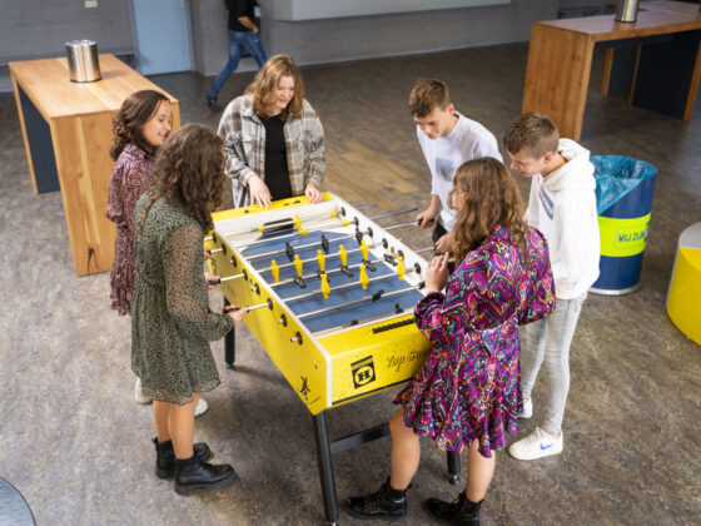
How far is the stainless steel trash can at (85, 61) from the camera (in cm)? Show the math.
Opposite edges: (81, 39), (86, 83)
Physical size ~ 31.6 cm
Size in pixels = sqrt((86 - 81)**2 + (83 - 39)**2) = 44 px
Focal length ~ 700 px
Distance from the camera = focal length * physical size / size in pixels = 700 * 31.6 / 44 = 502.7 cm
